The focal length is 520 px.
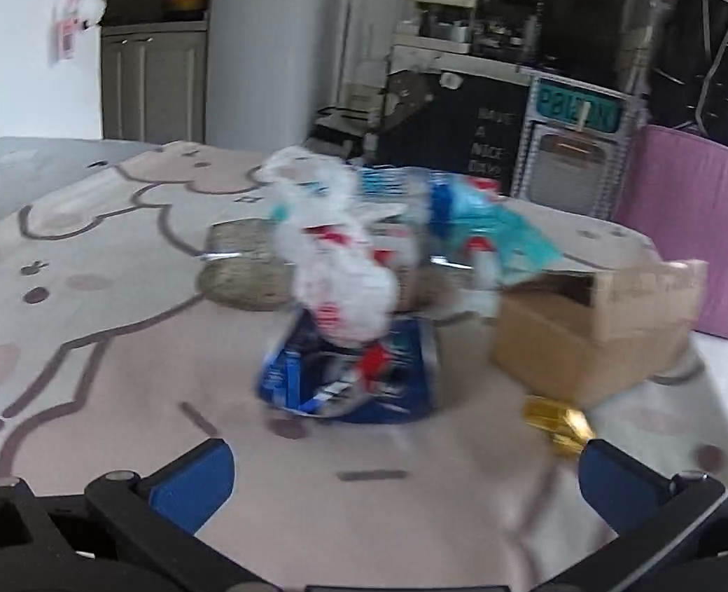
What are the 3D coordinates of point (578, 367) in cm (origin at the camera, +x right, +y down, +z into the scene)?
(12.3, 4.1, 28.1)

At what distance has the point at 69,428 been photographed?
0.867 feet

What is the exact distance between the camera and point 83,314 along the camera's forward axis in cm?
36.5

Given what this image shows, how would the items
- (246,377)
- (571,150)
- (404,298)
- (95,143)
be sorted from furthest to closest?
(571,150) > (95,143) > (404,298) > (246,377)

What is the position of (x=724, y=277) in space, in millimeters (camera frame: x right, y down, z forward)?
(1420, -90, 1713)

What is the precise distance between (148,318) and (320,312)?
0.172 metres

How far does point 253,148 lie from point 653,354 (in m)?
2.223

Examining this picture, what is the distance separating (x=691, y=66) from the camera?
5.035 feet

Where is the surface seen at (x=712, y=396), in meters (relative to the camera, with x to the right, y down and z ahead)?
(0.258, 0.073, 0.322)

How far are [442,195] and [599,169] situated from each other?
1.759 metres

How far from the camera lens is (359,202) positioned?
1.309 feet

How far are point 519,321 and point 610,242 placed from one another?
34.1cm

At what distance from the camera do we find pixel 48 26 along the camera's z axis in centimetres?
92.0

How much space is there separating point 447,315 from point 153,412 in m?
0.229

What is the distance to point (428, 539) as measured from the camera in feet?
0.748

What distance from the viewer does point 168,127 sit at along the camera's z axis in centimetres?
237.5

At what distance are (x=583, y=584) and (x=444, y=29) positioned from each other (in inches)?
87.83

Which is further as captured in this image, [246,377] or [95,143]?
[95,143]

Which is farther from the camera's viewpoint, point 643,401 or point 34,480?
point 643,401

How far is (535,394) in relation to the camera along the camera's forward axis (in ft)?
1.051

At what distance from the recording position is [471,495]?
25.2 cm

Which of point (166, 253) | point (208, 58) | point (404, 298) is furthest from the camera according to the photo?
point (208, 58)

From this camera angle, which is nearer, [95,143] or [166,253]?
[166,253]
